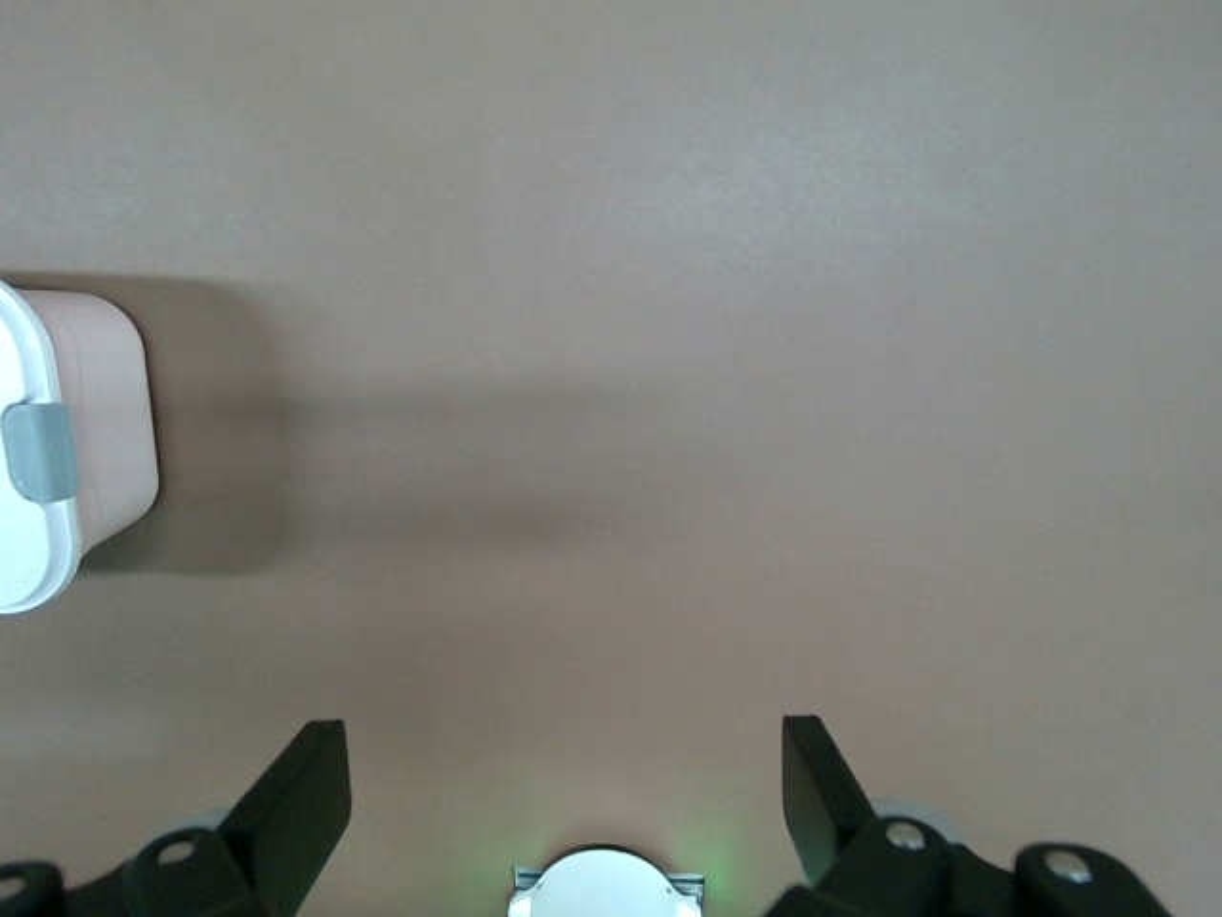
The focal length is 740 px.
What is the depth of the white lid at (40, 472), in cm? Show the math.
Real span ≈ 18.8 cm
Endpoints: (40, 323), (40, 604)
Span in the image = 604 − 323 = 281 px
Distance = focal length × real span / span in the image = 740 × 18.8 / 281 = 49.5 cm
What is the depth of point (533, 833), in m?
0.709
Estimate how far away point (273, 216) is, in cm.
57.7
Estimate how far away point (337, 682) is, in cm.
67.9
